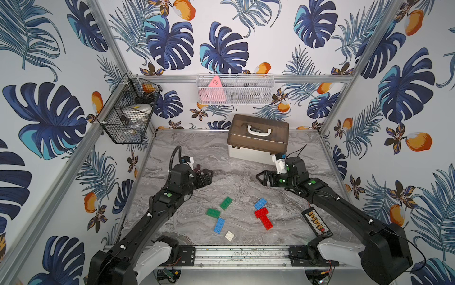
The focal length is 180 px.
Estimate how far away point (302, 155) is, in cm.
111.0
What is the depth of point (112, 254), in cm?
41.3
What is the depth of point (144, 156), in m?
1.149
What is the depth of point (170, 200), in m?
0.570
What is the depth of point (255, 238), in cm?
80.9
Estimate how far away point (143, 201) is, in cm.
91.7
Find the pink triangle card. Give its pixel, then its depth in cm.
(212, 93), 89.0 cm
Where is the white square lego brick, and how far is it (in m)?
(229, 235), 0.801 m
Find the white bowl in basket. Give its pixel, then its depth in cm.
(147, 108), 85.1 cm
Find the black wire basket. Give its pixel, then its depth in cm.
(126, 118), 83.8 cm
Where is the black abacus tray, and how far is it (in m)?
(312, 216), 0.850 m
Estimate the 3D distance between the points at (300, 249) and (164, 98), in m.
1.071
